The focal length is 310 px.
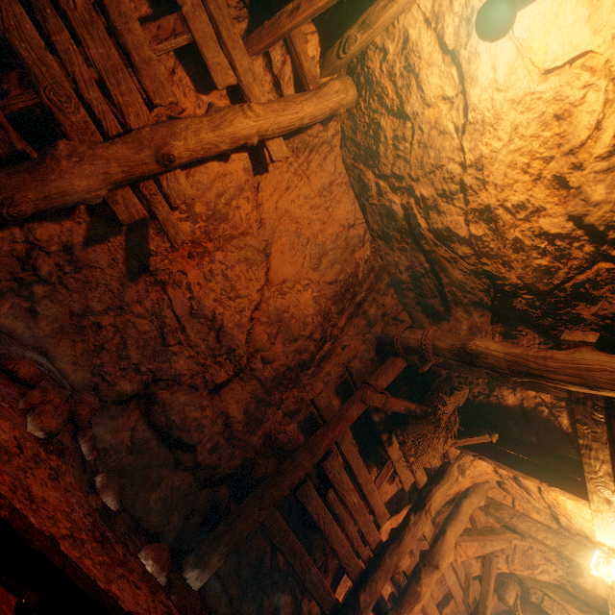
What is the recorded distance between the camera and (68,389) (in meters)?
2.88

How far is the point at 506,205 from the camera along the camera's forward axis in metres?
3.19

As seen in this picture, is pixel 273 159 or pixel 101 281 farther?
pixel 273 159

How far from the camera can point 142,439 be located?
10.5 ft

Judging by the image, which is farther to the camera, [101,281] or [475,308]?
[475,308]

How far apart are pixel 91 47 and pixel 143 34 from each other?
48cm

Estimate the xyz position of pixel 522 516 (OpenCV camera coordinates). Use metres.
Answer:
(3.97, 3.86, 5.68)

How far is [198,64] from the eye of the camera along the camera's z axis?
3.26 m

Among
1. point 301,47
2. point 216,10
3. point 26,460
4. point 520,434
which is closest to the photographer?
point 26,460

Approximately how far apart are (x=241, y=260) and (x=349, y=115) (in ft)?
7.91

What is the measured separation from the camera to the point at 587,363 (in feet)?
9.32

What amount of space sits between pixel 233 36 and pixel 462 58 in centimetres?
232

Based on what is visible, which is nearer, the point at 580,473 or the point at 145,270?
the point at 145,270

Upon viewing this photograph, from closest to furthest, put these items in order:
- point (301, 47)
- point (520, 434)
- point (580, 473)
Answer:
point (301, 47) → point (580, 473) → point (520, 434)

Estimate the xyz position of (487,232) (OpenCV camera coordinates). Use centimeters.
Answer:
(203, -85, 346)

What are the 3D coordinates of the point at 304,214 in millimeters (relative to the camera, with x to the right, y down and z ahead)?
(-49, -1348, 4469)

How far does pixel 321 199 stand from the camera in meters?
4.59

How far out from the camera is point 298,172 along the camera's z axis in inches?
171

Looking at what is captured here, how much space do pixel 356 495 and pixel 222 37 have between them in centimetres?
594

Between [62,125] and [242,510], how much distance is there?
407cm

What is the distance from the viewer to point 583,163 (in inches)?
103

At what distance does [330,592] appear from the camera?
432 cm

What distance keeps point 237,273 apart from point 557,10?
366 cm
